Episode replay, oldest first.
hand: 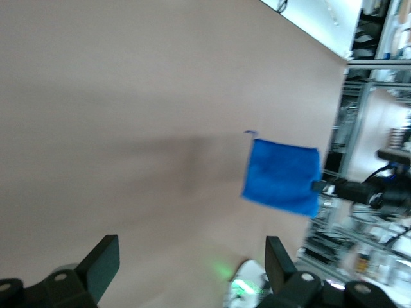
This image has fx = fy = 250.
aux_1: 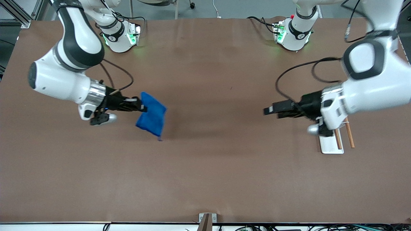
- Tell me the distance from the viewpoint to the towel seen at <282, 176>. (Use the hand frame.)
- 55 centimeters
